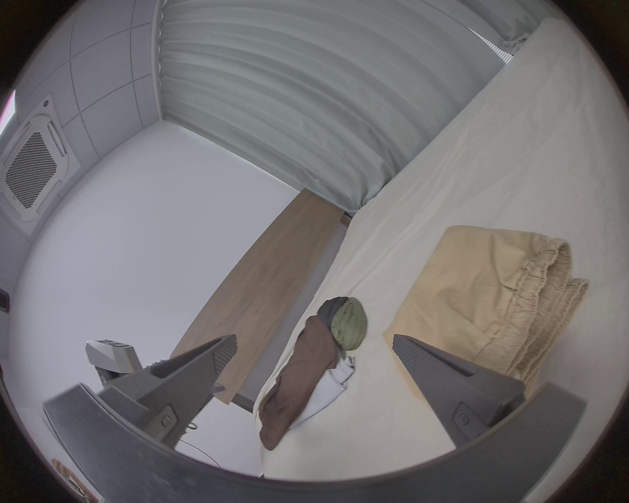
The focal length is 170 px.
Q: What's the z-distance of point (356, 182) from the camera?
A: Somewhere near 1.143 m.
Q: What's the z-distance of point (189, 345) from the camera?
A: Somewhere near 0.689 m.
Q: What's the z-distance of point (371, 158) from the camera?
A: Somewhere near 0.941 m.
